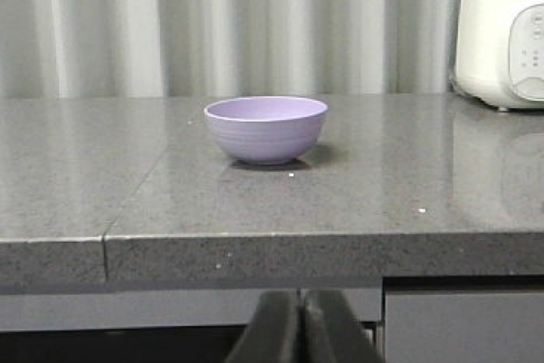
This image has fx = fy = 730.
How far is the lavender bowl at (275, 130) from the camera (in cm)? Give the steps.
Physical size ~ 11.5 cm
Endpoints: (209, 130), (319, 130)
Apparent size = 319 - 209 = 110 px
Distance = focal length * physical size / apparent size = 730 * 11.5 / 110 = 76.3 cm
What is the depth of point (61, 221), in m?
0.625
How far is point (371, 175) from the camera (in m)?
0.736
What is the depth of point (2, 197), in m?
0.693
